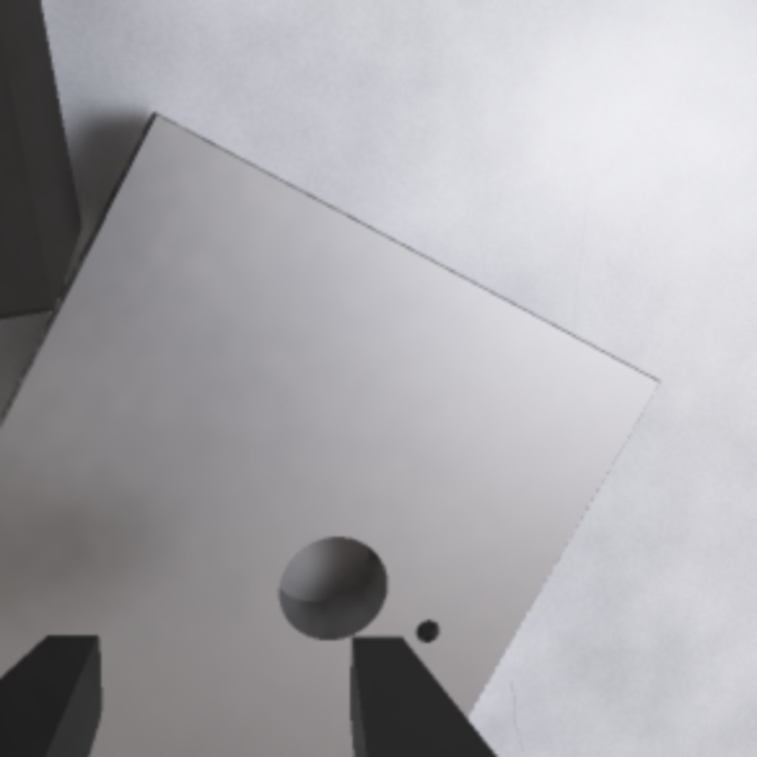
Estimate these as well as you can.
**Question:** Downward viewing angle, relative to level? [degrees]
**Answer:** 70

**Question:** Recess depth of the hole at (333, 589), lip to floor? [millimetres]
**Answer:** 18

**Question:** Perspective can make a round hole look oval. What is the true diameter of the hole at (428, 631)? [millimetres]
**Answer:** 5

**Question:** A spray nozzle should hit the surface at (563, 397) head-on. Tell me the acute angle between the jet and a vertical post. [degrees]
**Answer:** 0

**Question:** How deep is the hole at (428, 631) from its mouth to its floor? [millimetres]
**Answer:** 7

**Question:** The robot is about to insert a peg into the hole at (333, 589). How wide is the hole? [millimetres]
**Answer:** 23

